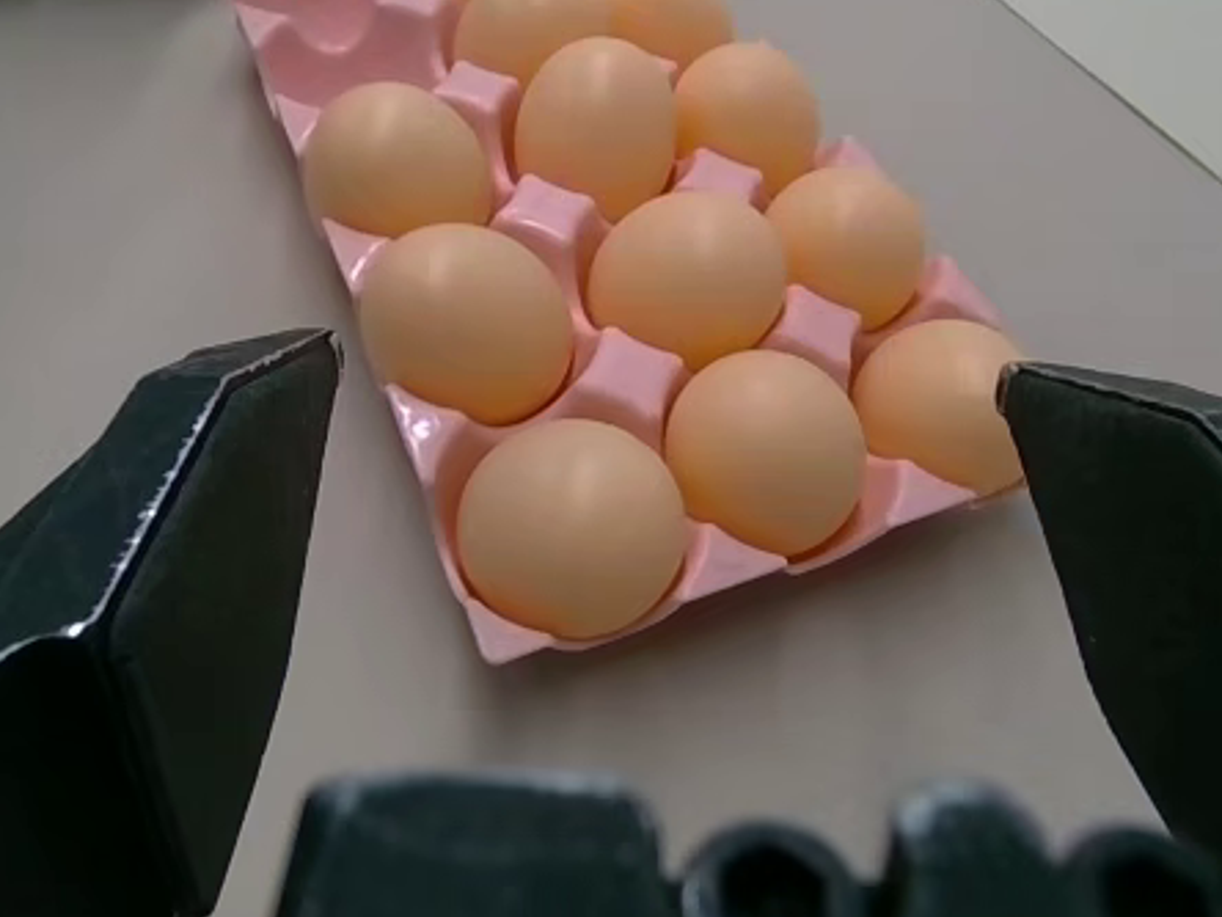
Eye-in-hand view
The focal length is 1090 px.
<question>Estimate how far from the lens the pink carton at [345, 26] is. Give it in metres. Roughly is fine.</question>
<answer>0.32 metres.</answer>
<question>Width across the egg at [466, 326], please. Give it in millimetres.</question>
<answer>About 44 millimetres.</answer>
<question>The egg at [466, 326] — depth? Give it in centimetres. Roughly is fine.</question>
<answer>21 centimetres, roughly.</answer>
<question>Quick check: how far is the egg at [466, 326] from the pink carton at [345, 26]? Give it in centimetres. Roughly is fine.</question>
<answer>They're about 15 centimetres apart.</answer>
